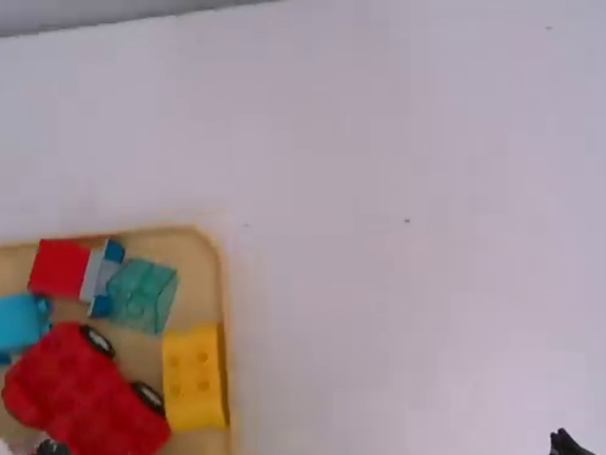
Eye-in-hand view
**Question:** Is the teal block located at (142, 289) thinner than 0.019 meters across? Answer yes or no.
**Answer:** no

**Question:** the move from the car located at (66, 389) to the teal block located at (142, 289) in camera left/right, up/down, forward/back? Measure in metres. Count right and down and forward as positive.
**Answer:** +0.03, -0.06, +0.03

